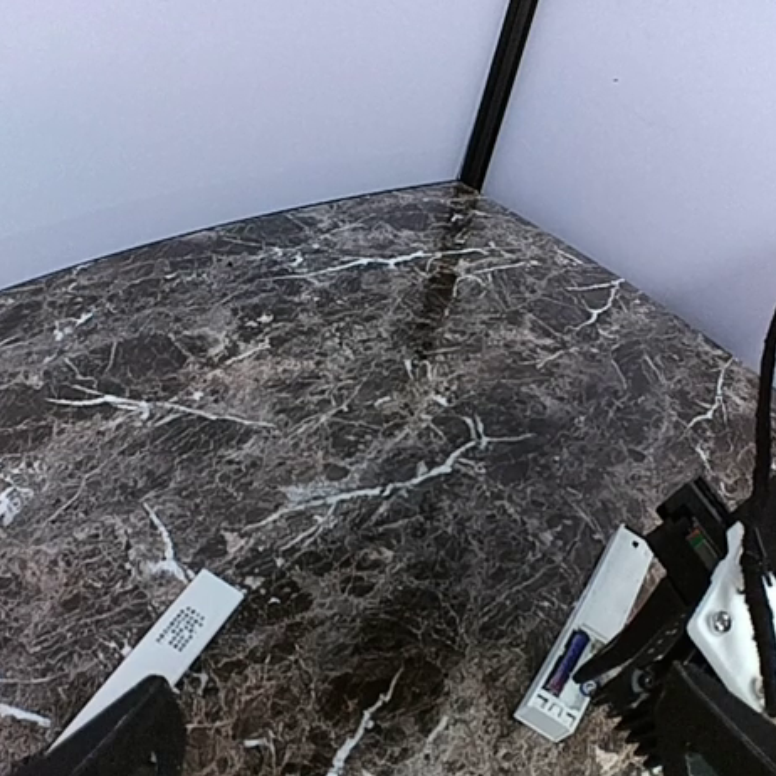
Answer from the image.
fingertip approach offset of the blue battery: 15.1 centimeters
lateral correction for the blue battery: 9.0 centimeters to the right
